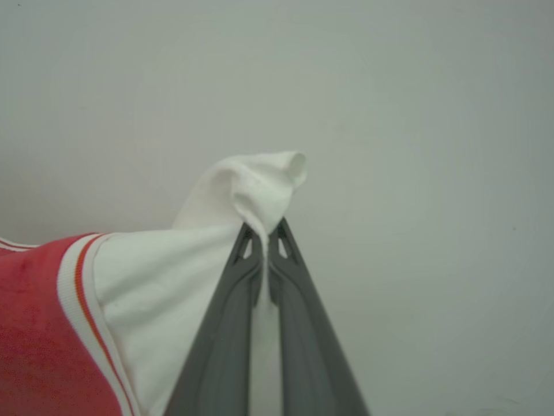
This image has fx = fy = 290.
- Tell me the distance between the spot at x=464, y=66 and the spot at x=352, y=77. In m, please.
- 0.095 meters
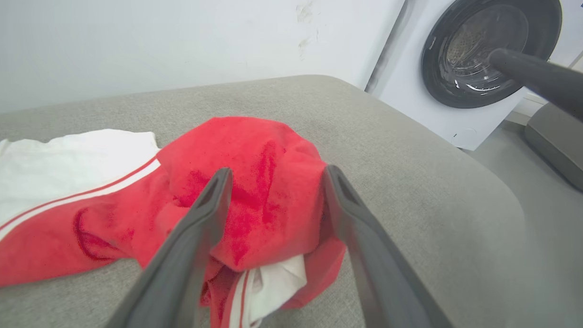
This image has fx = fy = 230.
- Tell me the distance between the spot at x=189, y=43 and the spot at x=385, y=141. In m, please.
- 0.453 meters
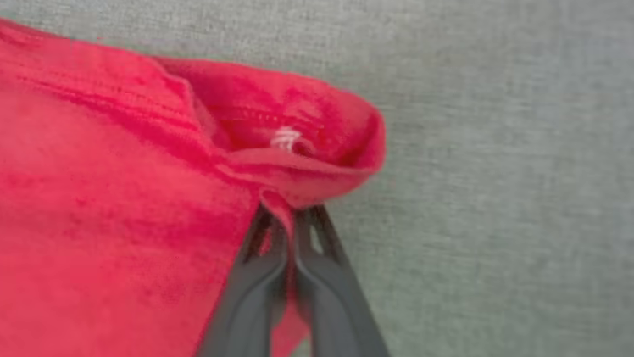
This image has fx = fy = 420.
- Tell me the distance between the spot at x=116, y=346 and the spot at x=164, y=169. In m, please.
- 0.059 meters
